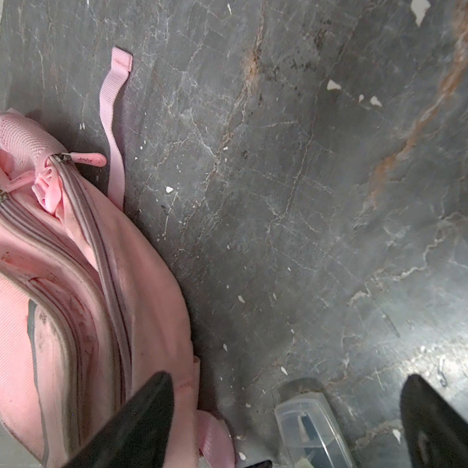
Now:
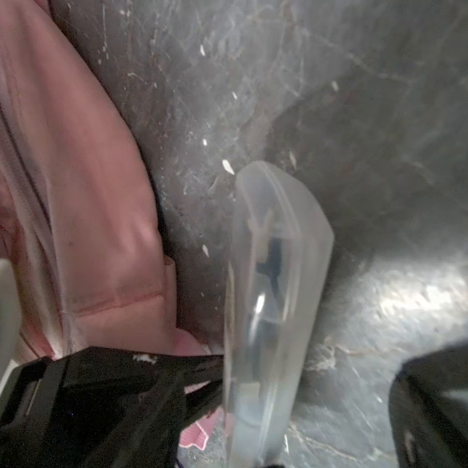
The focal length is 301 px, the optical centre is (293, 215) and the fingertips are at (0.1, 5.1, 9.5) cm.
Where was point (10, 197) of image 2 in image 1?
[94, 329]
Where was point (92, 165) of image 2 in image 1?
[156, 303]
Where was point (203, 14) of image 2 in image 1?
[230, 233]
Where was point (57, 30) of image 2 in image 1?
[132, 224]
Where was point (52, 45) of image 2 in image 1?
[133, 235]
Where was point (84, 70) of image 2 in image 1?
[149, 246]
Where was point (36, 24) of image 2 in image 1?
[124, 225]
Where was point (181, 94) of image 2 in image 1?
[214, 263]
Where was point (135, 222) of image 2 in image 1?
[178, 336]
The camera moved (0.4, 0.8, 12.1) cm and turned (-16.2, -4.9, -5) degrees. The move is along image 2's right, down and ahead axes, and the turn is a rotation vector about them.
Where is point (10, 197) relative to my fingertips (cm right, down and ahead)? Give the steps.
In image 1: (94, 329)
Lens distortion: small
Corrected for the turn = (94, 329) rotated by (16.2, 4.9, 5) degrees = (134, 221)
Disparity in x = 134 − 10 = 124 px
Pixels from centre = 134 − 293 = -159 px
Depth = (focal length × move right − pixels from centre × move ahead) ÷ disparity = (301 × 0.4 − (-159) × 12.1) ÷ 124 = (120.4 − (-1923.9)) ÷ 124 = 2044.3 ÷ 124 = 16.5 cm
Right of the camera = (x − centre x) × depth ÷ focal length = (10 − 293) × 16.5 ÷ 301 = -15.5 cm
Down from the camera = (y − centre y) × depth ÷ focal length = (197 − 215) × 16.5 ÷ 301 = -1.0 cm
Offset = (right, down, depth) − fingertips = (-15.5, -1.0, 16.5) − (0.1, 5.1, 9.5) = (-15.6, -6.1, 7.0) cm
Would closing now pinch that exact spot? no
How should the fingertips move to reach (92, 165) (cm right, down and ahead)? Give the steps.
In image 1: (156, 303)
Lens distortion: small
Corrected for the turn = (156, 303) rotated by (16.2, 4.9, 5) degrees = (187, 204)
Disparity in x = 187 − 92 = 95 px
Pixels from centre = 187 − 293 = -106 px
Depth = (focal length × move right − pixels from centre × move ahead) ÷ disparity = (301 × 0.4 − (-106) × 12.1) ÷ 95 = (120.4 − (-1282.6)) ÷ 95 = 1403 ÷ 95 = 14.8 cm
Right of the camera = (x − centre x) × depth ÷ focal length = (92 − 293) × 14.8 ÷ 301 = -9.9 cm
Down from the camera = (y − centre y) × depth ÷ focal length = (165 − 215) × 14.8 ÷ 301 = -2.5 cm
Offset = (right, down, depth) − fingertips = (-9.9, -2.5, 14.8) − (0.1, 5.1, 9.5) = (-10.0, -7.6, 5.3) cm
Would closing now pinch that exact spot? no
